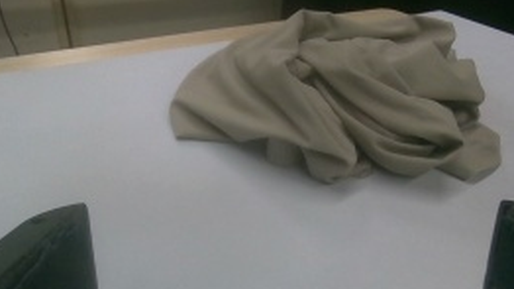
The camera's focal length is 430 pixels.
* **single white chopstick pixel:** Not in view.
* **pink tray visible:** False.
* **cloth pixel:** 342,95
